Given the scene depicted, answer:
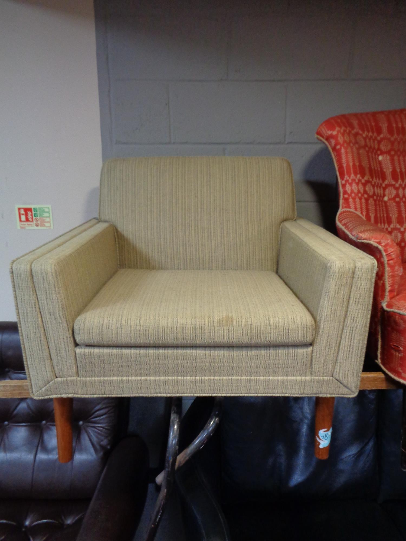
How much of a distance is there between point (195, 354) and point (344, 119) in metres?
0.93

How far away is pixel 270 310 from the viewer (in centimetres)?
89

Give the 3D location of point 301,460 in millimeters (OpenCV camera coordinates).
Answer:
(338, 652, 1323)

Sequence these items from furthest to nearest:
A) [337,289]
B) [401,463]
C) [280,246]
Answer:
[280,246], [401,463], [337,289]

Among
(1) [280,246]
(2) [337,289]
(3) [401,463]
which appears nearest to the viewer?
(2) [337,289]

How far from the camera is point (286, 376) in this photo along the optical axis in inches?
35.2

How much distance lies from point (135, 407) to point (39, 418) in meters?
0.41

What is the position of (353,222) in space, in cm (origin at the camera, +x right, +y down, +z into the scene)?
(42, -13, 108)

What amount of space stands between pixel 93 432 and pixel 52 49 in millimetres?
1377

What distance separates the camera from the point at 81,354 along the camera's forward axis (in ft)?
2.88

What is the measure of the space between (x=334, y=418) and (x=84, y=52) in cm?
159

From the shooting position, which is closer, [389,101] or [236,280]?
[236,280]

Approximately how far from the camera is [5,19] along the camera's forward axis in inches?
55.2

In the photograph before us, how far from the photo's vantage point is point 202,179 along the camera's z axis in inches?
51.9

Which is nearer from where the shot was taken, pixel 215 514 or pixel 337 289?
pixel 337 289

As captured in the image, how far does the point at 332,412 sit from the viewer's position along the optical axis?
3.08 feet

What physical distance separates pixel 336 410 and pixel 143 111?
129 centimetres

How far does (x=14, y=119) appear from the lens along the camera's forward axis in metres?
1.48

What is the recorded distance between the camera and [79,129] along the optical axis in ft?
4.91

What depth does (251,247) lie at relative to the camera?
4.29ft

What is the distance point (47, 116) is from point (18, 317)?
0.96 meters

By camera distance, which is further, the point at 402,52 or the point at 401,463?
the point at 402,52

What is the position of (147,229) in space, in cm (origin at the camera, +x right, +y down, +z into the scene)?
(-19, -14, 131)
